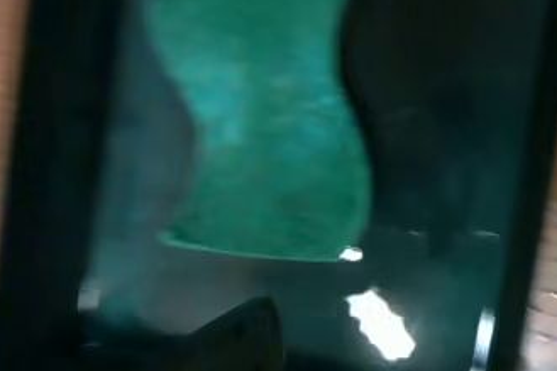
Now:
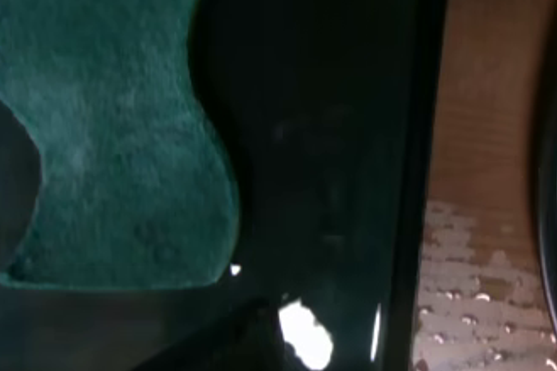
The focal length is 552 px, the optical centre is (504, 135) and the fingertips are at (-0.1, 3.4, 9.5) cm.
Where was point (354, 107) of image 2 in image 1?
[480, 101]
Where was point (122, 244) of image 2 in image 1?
[266, 215]
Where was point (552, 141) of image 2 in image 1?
out of view
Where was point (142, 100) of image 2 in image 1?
[293, 82]
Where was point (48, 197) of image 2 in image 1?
[205, 166]
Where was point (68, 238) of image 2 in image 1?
[219, 205]
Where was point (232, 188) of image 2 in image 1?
[366, 172]
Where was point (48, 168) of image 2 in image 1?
[207, 140]
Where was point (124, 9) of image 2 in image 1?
out of view
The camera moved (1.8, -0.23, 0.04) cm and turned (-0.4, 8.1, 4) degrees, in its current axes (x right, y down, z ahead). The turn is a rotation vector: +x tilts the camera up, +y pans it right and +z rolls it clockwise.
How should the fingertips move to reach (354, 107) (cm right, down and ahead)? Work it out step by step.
Same point in image 1: (480, 101)
Lens distortion: small
Corrected for the turn = (480, 101) rotated by (0.4, -8.1, -4) degrees = (398, 101)
Parallax in x = 398 - 354 = 44 px
Pixels from centre = 398 - 504 = -106 px
Depth = (focal length * move right - pixels from centre * move ahead) / parallax = (552 * 1.8 - (-106) * 0.04) / 44 = (993.6 - (-4.24)) / 44 = 997.84 / 44 = 22.7 cm
Right of the camera = (x - centre x) * depth / focal length = (354 - 504) * 22.7 / 552 = -6.2 cm
Down from the camera = (y - centre y) * depth / focal length = (107 - 135) * 22.7 / 552 = -1.2 cm
Offset = (right, down, depth) - fingertips = (-6.2, -1.2, 22.7) - (-0.1, 3.4, 9.5) = (-6.1, -4.6, 13.2) cm
Between the fingers? no
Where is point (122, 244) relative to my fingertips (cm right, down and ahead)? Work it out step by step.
Same point in image 1: (266, 215)
Lens distortion: small
Corrected for the turn = (266, 215) rotated by (0.4, -8.1, -4) degrees = (174, 237)
Parallax in x = 174 - 122 = 52 px
Pixels from centre = 174 - 504 = -330 px
Depth = (focal length * move right - pixels from centre * move ahead) / parallax = (552 * 1.8 - (-330) * 0.04) / 52 = (993.6 - (-13.2)) / 52 = 1006.8 / 52 = 19.4 cm
Right of the camera ≈ -13.6 cm
Down from the camera ≈ 3.9 cm
Offset = (right, down, depth) - fingertips = (-13.6, 3.9, 19.4) - (-0.1, 3.4, 9.5) = (-13.5, 0.5, 9.9) cm
Between the fingers? no
